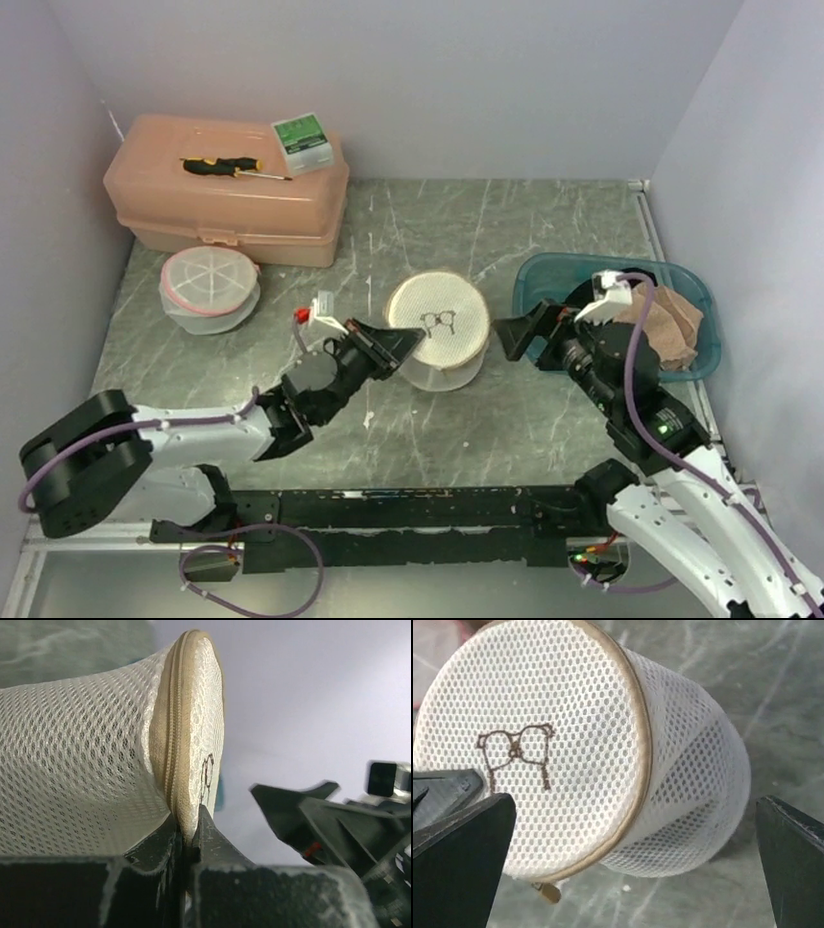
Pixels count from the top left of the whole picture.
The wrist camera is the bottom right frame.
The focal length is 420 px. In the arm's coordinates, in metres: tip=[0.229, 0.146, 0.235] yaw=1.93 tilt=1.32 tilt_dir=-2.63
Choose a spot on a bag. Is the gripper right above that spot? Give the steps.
Bag: pixel (562, 763)
Spot straight below the gripper: (795, 873)
Error right in the image ≈ -0.070 m
Error up in the image ≈ 0.041 m
Image right, in the arm's axes = (cos(yaw), sin(yaw)) = (cos(1.93), sin(1.93)) = (-0.352, 0.936)
Image up, in the arm's axes = (-sin(yaw), cos(yaw)) = (-0.936, -0.352)
Move = error right * image right + error up * image up = -0.070 * (-0.352, 0.936) + 0.041 * (-0.936, -0.352) = (-0.014, -0.080) m
Goal = tip + move = (0.229, 0.146) + (-0.014, -0.080) = (0.215, 0.066) m
Length of the move = sqrt((-0.014)^2 + (-0.080)^2) = 0.081 m
Lined up (within 0.02 m)? 0.081 >= 0.02, so no
